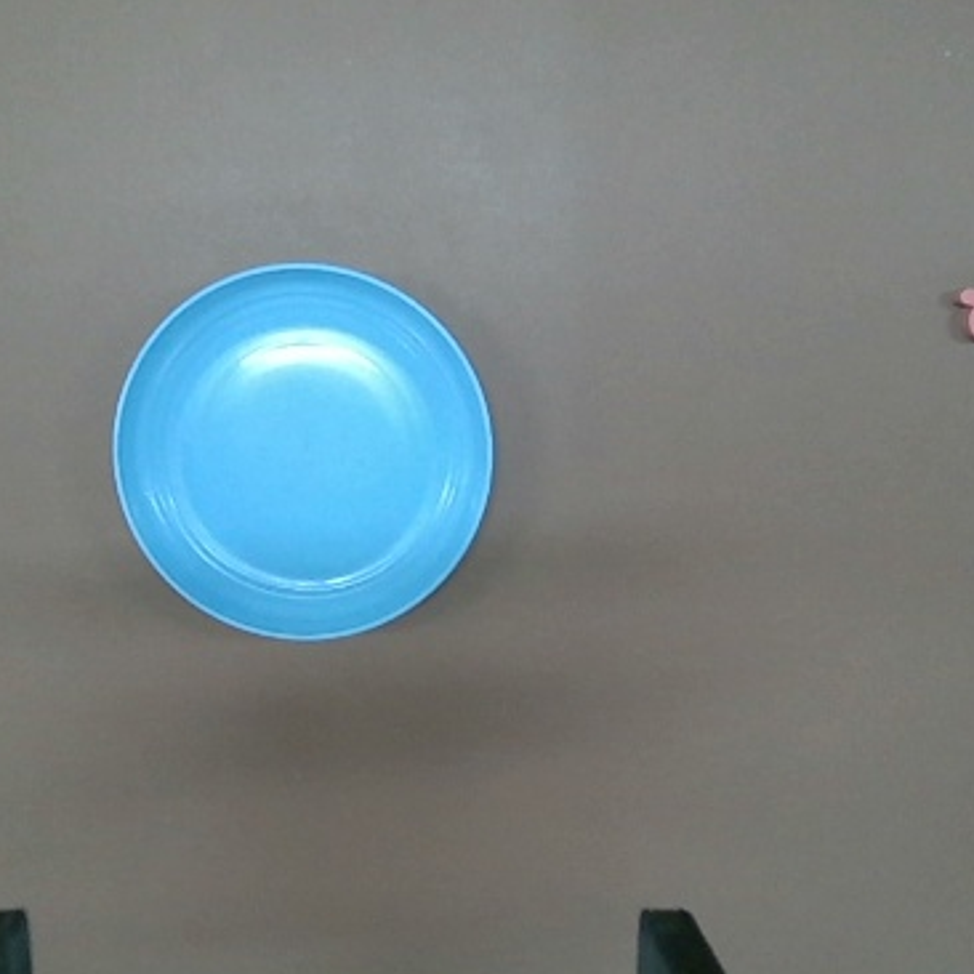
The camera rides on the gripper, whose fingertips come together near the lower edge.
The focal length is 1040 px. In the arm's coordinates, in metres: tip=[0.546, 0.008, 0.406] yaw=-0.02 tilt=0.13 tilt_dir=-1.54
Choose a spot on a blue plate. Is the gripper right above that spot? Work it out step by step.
Blue plate: at (302, 448)
Going straight down, the gripper lands at: (376, 492)
Error right in the image ≈ -0.041 m
Error up in the image ≈ 0.025 m
Image right, in the arm's axes = (cos(yaw), sin(yaw)) = (cos(-0.02), sin(-0.02)) = (1.000, -0.020)
Image up, in the arm's axes = (-sin(yaw), cos(yaw)) = (0.020, 1.000)
Move = error right · image right + error up · image up = -0.041 · (1.000, -0.020) + 0.025 · (0.020, 1.000) = (-0.041, 0.026) m
Goal = tip + move = (0.546, 0.008) + (-0.041, 0.026) = (0.505, 0.034) m
Distance to move = √((-0.041)² + 0.026²) = 0.049 m
Lined up (within 0.02 m)? 0.049 ≥ 0.02, so no
